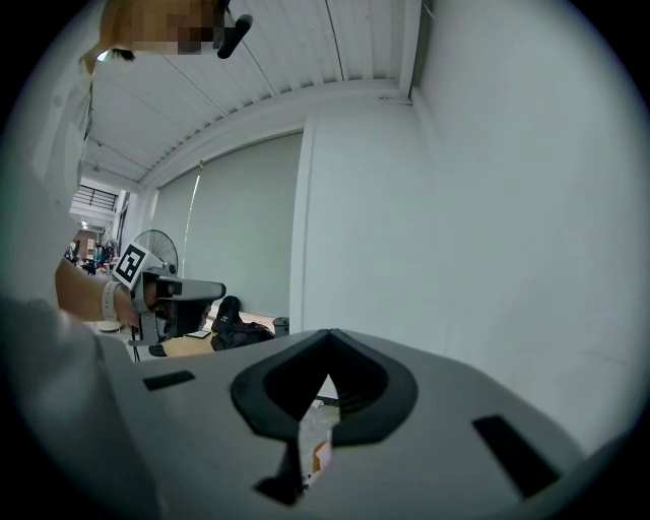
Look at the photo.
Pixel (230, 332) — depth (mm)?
1003 millimetres
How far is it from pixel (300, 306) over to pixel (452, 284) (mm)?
998 millimetres
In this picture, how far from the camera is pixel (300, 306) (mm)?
1022 millimetres
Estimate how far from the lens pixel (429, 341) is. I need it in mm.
804 millimetres
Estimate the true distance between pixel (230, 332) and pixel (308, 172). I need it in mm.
1394 millimetres
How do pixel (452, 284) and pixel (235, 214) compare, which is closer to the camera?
pixel (452, 284)
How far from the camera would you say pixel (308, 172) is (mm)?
1101 millimetres
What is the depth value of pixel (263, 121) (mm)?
1272 millimetres
